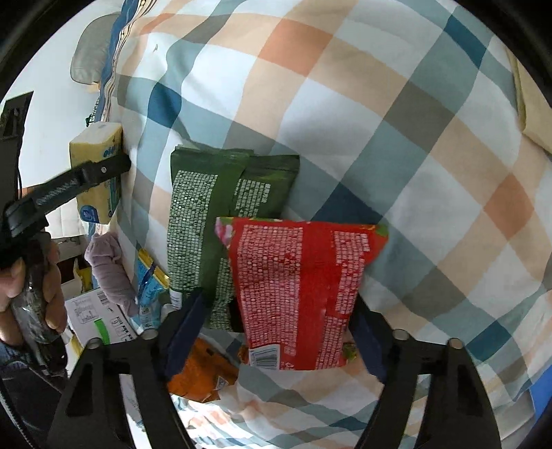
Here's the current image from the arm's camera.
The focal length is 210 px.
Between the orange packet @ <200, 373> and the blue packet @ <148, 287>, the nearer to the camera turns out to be the orange packet.
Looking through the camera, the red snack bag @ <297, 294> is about 3.2 inches away.
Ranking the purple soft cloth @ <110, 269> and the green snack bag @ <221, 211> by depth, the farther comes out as the purple soft cloth.
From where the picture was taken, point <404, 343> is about 2.4 inches away.
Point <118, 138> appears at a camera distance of 4.7 inches.
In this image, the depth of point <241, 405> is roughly 6.1 inches.
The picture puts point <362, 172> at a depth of 3.1 inches.
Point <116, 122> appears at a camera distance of 4.6 inches.
